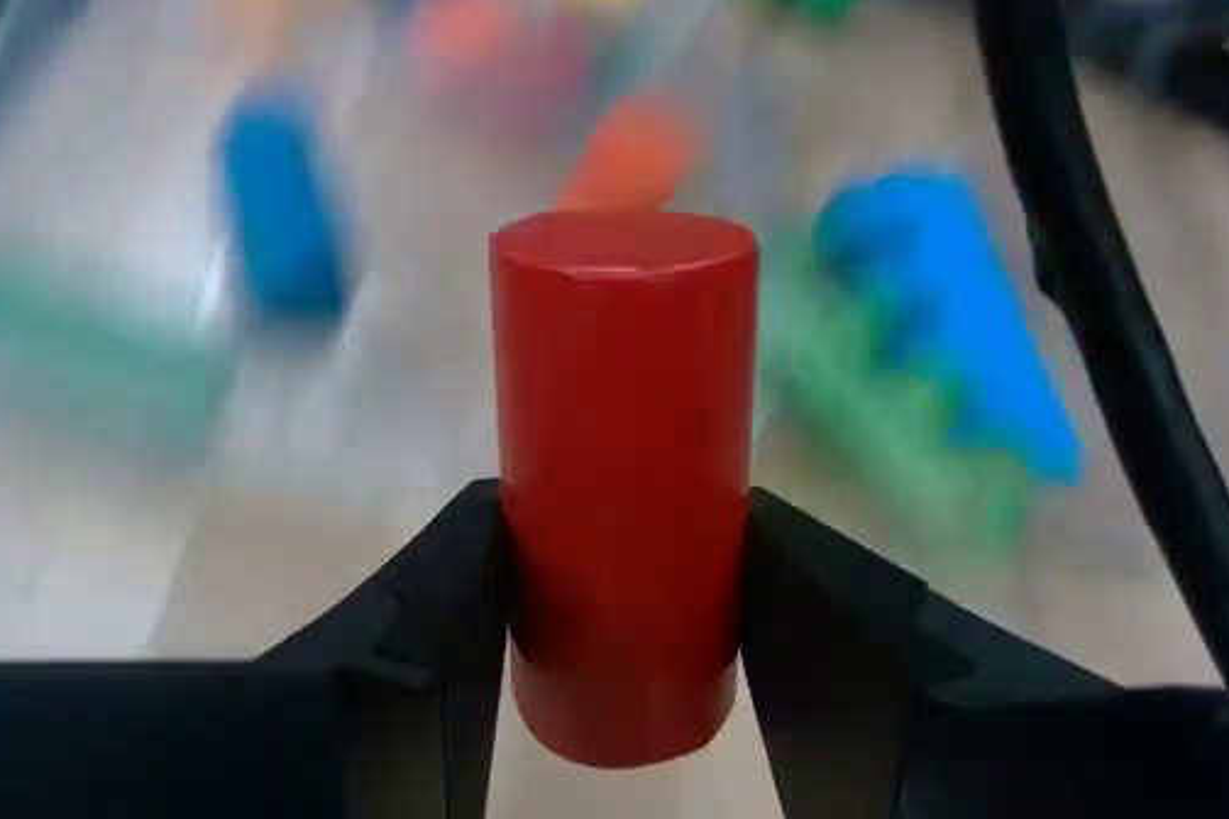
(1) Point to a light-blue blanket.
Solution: I can't find the light-blue blanket in this picture.
